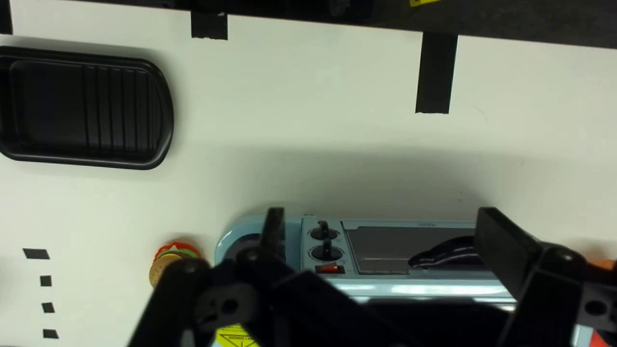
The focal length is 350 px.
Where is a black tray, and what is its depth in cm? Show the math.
Position in the image: (48, 106)
Endpoints: (80, 164), (89, 54)
Span in the image = sqrt((89 - 80)^2 + (164 - 54)^2) = 110 px
Actual span ≈ 15.2 cm
Depth = focal length * actual span / span in the image = 350 * 15.2 / 110 = 48.4 cm
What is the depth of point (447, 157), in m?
0.537
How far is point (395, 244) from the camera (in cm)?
44.6
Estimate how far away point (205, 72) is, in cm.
49.8
